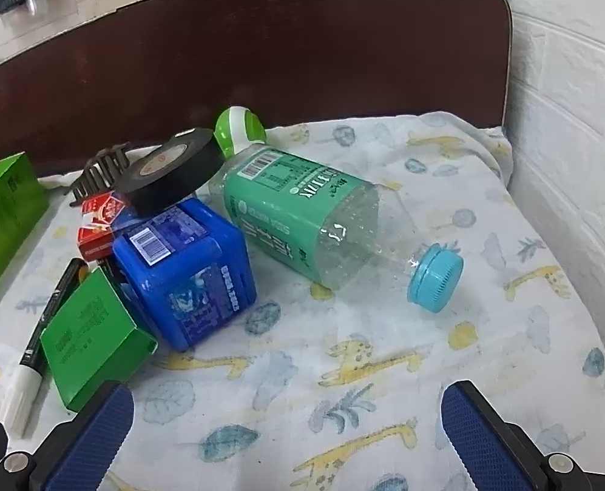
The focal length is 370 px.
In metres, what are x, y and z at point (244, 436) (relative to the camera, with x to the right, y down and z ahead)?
(-0.024, 0.078, 0.139)

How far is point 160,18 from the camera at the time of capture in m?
0.25

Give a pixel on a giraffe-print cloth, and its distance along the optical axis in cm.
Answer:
(350, 407), 14.6 cm

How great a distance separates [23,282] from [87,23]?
0.22 m

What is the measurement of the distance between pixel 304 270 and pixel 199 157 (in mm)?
84

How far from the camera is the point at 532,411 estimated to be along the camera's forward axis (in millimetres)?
130

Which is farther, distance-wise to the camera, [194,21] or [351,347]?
[194,21]

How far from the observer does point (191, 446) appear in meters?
0.14

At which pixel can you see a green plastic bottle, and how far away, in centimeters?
(307,219), 17.3 centimeters

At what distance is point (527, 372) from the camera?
0.14 metres

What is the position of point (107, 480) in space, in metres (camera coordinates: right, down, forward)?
(-0.084, 0.100, 0.122)

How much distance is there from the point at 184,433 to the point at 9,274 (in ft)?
0.73

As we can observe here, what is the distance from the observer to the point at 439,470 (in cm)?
12.0

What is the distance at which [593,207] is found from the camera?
9.10 inches

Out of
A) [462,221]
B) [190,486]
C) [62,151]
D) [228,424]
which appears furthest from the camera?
[62,151]

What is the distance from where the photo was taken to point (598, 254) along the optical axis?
22.9 centimetres

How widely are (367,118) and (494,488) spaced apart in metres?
0.30

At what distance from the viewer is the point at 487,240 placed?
21.8 centimetres

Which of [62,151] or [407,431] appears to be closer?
[407,431]
